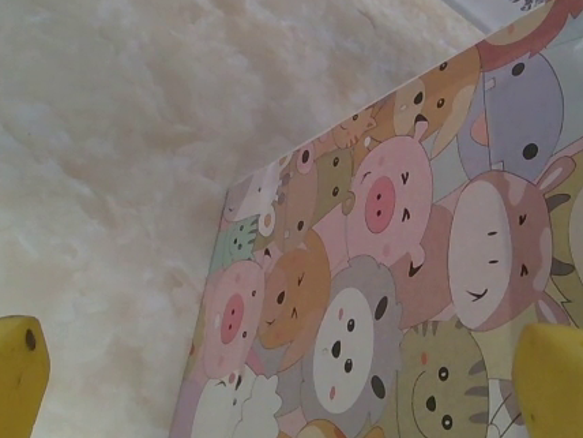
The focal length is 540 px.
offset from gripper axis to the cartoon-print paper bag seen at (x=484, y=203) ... right: 3 inches, down: 1 inch
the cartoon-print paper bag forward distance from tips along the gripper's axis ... 4 inches
